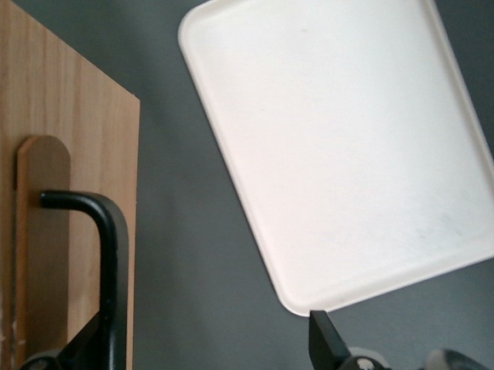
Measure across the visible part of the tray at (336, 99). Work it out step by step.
Physical size ≈ 27.3 cm
Opposite edges: (231, 173), (464, 86)
Size in pixels = √((464 - 231)² + (173 - 86)²) = 249 px
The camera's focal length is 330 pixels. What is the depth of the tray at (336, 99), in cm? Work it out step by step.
Distance from the camera = focal length × physical size / size in pixels = 330 × 27.3 / 249 = 36.2 cm
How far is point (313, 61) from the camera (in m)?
0.37
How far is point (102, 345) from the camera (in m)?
0.12
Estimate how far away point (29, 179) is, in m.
0.13
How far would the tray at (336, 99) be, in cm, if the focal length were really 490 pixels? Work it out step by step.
Distance from the camera = focal length × physical size / size in pixels = 490 × 27.3 / 249 = 53.7 cm
